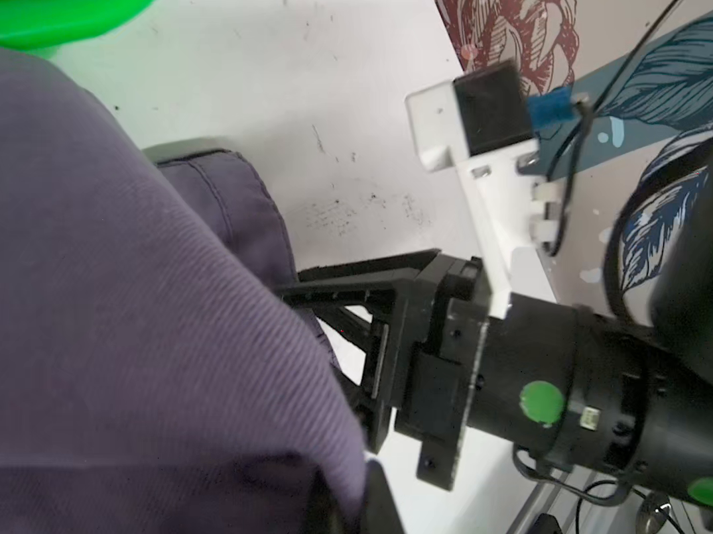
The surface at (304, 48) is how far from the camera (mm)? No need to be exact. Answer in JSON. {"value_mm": 339}
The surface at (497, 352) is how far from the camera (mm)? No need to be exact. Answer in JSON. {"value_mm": 174}
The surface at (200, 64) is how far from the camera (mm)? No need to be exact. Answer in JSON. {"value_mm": 285}
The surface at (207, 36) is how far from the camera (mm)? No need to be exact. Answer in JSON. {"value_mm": 291}
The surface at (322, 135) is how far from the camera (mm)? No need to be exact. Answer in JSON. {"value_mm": 337}
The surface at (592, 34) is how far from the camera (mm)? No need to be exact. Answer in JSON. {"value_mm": 423}
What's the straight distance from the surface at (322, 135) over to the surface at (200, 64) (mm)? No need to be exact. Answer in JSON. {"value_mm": 98}
